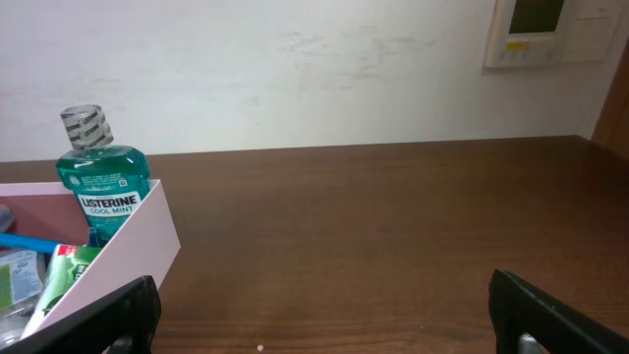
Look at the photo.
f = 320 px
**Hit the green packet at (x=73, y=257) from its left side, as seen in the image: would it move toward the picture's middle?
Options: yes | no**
yes

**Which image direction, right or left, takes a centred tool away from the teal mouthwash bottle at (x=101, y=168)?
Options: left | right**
right

